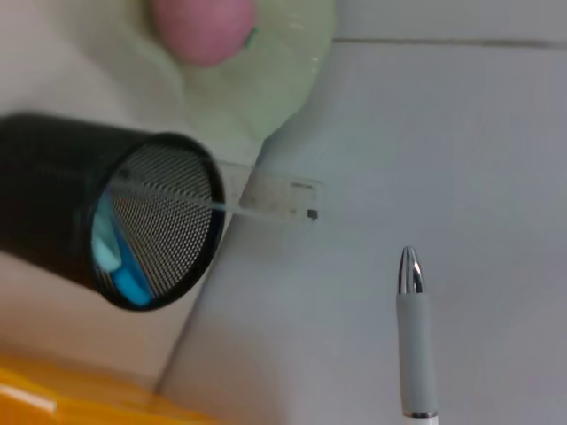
1. is point (473, 43) nearer to camera compared to point (95, 241)
Answer yes or no.
No.
2. depth of point (65, 197)
Report lengths in cm.
About 21.8 cm.
3. Distance between point (118, 69) and point (386, 151) please
Report lengths in cm.
About 20.6 cm.
